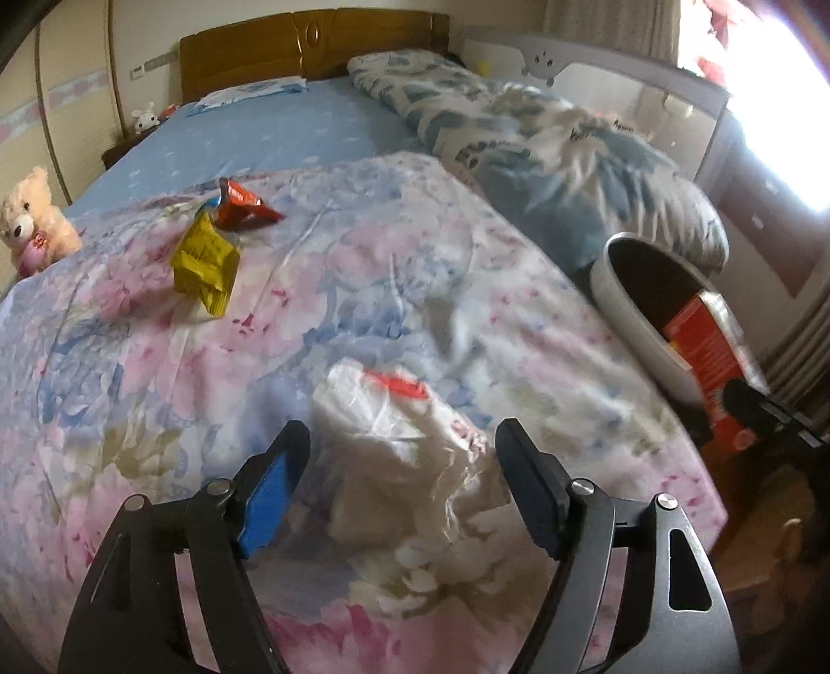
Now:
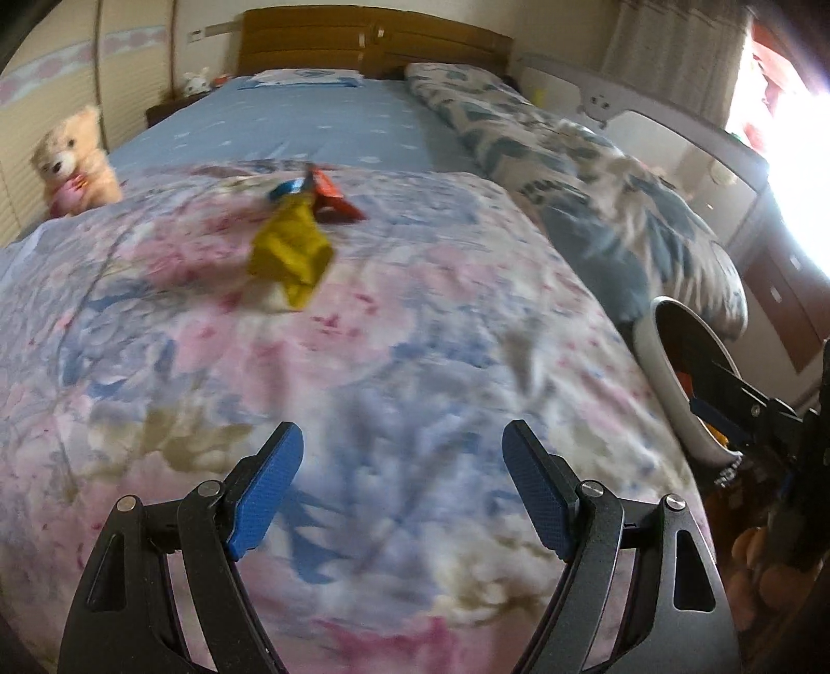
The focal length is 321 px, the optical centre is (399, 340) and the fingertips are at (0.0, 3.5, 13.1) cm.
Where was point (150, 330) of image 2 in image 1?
[103, 360]
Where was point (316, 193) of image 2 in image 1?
[230, 204]
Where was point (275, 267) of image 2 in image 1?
[194, 281]
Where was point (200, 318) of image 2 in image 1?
[140, 341]
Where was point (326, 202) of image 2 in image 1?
[248, 210]
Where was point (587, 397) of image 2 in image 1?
[527, 351]
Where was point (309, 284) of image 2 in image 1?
[221, 290]
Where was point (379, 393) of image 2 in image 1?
[289, 380]
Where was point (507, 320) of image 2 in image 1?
[427, 285]
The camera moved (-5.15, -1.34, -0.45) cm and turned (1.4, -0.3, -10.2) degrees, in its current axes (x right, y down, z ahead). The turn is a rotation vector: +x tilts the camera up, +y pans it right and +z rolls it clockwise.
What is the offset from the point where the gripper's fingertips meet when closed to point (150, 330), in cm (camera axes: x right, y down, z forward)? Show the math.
Same point in image 1: (103, 360)
Lens distortion: too large to triangulate
Estimated depth ~ 16.9 cm
Right of the camera ~ -16.9 cm
Down from the camera ~ -0.7 cm
From the fingertips = (right, down, depth) - fingertips = (-16.9, -0.7, 16.9) - (0.0, 3.5, 13.1) = (-16.9, -4.2, 3.8) cm
Would closing now pinch that exact spot? no
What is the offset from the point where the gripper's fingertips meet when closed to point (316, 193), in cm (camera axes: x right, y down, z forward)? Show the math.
Same point in image 1: (230, 204)
Lens distortion: too large to triangulate
Estimated depth ~ 22.8 cm
Right of the camera ~ -6.5 cm
Down from the camera ~ -11.6 cm
From the fingertips = (right, down, depth) - fingertips = (-6.5, -11.6, 22.8) - (0.0, 3.5, 13.1) = (-6.5, -15.1, 9.7) cm
Would closing now pinch that exact spot? no
